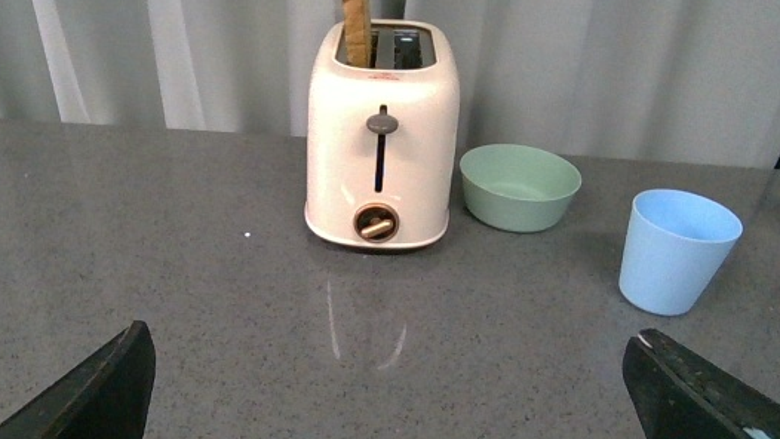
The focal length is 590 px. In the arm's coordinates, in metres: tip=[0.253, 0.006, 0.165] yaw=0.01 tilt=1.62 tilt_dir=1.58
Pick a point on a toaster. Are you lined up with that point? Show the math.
Toaster: at (383, 120)
Spot straight below the gripper: below the image
Gap right in the image ≈ 0.034 m
Gap up in the image ≈ 0.361 m
Image right, in the arm's axes = (cos(yaw), sin(yaw)) = (cos(0.01), sin(0.01)) = (1.000, 0.010)
Image up, in the arm's axes = (-sin(yaw), cos(yaw)) = (-0.010, 1.000)
Move = gap right · image right + gap up · image up = 0.034 · (1.000, 0.010) + 0.361 · (-0.010, 1.000) = (0.030, 0.361) m
Goal = tip + move = (0.253, 0.006) + (0.030, 0.361) = (0.283, 0.367) m
Length of the move = √(0.030² + 0.361²) = 0.362 m
Lined up (within 0.02 m)? 0.362 ≥ 0.02, so no
